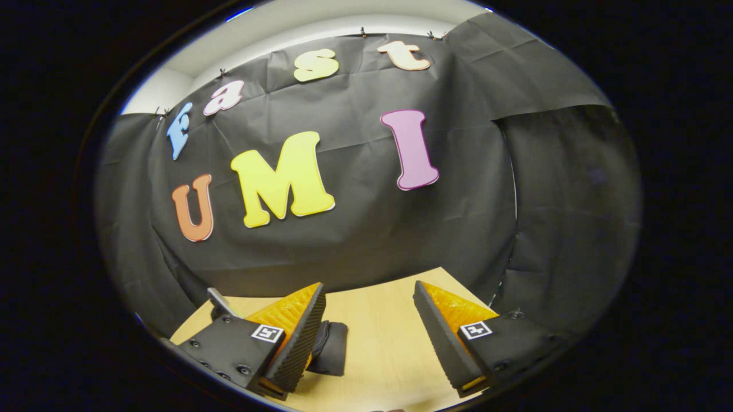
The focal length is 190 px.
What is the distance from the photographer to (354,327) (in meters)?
0.49

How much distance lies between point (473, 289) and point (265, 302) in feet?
3.08

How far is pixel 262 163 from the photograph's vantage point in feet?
2.01

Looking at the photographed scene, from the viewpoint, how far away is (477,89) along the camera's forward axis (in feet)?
1.77

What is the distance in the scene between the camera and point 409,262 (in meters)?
0.67

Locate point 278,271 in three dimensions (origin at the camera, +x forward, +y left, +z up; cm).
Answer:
(65.7, 35.9, -28.2)

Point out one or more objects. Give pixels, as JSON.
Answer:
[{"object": "jeans", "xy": [334, 348]}]

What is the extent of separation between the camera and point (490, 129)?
1.873 ft

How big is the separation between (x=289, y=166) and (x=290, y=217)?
21.2 centimetres

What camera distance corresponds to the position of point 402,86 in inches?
22.63

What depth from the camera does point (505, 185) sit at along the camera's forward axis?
59.7cm

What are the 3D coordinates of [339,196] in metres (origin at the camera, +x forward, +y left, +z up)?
(0.623, 0.095, 0.052)

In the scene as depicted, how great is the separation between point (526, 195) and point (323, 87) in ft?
3.15

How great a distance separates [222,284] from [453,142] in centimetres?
125.9

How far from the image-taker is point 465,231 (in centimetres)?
63.7
